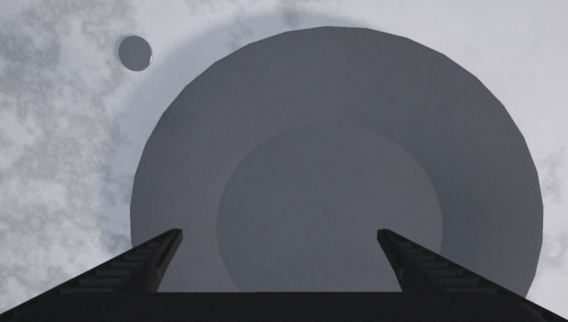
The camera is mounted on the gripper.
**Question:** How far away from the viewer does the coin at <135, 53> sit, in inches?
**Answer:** It's 8.9 inches away.

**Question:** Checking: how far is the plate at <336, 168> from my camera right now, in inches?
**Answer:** Close to 9.1 inches.

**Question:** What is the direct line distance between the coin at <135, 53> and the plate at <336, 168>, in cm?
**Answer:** ~14.8 centimetres

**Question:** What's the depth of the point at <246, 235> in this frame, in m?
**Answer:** 0.245 metres, roughly.

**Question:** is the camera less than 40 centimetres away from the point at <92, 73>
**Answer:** yes

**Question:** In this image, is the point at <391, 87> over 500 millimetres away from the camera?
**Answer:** no

